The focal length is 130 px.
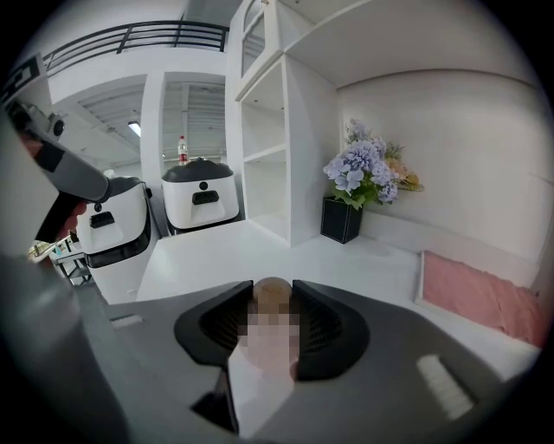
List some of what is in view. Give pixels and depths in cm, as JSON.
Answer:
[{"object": "bottle", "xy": [273, 296], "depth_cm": 9.1}]

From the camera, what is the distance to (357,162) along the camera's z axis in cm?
19.9

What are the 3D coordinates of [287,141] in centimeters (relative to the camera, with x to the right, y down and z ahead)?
(2.4, -17.2, 26.4)

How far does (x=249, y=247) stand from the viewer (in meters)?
0.345

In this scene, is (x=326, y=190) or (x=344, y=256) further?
(x=326, y=190)

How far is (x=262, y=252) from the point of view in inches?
12.62

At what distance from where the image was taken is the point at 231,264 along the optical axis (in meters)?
0.279

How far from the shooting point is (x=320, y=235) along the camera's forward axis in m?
0.391

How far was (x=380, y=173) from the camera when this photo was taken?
18.7 cm

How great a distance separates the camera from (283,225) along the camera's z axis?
1.503 feet

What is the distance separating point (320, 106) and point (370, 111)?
162 mm

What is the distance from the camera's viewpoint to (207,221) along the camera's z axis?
765 millimetres

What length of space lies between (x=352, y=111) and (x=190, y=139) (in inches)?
161.40

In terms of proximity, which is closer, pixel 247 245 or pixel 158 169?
pixel 247 245

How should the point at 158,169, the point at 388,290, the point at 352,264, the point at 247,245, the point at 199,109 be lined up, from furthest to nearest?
the point at 199,109 > the point at 158,169 > the point at 247,245 > the point at 352,264 > the point at 388,290

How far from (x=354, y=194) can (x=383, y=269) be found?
17.1 cm

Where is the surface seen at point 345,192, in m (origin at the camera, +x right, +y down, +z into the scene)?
(0.137, -0.055, 0.240)

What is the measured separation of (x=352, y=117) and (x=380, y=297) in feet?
1.620
